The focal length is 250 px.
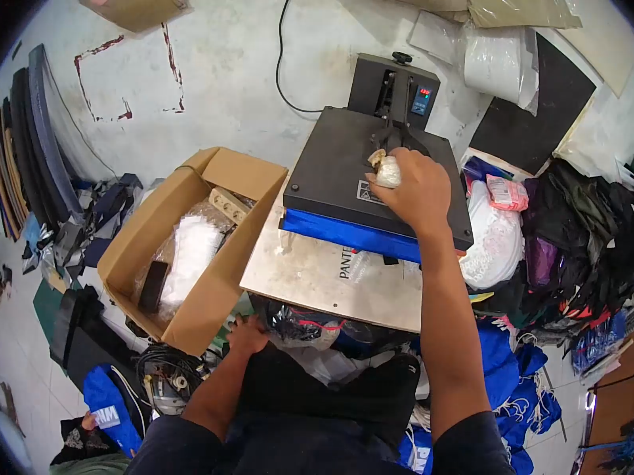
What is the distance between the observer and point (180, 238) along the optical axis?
735 millimetres

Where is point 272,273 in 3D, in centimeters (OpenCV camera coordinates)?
(-10.2, 8.1, 54.9)

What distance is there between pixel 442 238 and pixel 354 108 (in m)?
0.58

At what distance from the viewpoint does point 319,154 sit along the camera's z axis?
19.85 inches

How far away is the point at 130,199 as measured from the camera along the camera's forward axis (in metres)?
1.59

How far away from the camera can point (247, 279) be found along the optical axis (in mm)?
535

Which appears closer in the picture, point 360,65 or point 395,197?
point 395,197

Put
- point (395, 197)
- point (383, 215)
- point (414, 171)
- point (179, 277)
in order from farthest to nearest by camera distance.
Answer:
point (179, 277), point (383, 215), point (395, 197), point (414, 171)

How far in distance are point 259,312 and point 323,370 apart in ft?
1.67

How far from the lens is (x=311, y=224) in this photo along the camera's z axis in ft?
1.50

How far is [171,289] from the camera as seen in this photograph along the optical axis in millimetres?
641

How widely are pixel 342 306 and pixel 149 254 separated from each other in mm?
648

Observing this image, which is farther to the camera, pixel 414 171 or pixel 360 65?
pixel 360 65

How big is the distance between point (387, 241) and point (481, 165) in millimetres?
708

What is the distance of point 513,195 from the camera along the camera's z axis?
702mm

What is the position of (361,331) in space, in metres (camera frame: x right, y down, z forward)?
(0.146, 0.312, 0.757)

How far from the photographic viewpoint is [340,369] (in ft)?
3.21

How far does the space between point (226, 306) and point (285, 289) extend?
18.5 centimetres

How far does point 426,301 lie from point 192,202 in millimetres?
789

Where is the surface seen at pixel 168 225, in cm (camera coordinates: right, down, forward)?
(-50.7, -4.5, 72.6)

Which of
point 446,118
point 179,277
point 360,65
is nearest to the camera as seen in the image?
point 360,65

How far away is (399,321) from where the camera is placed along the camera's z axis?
0.51 m
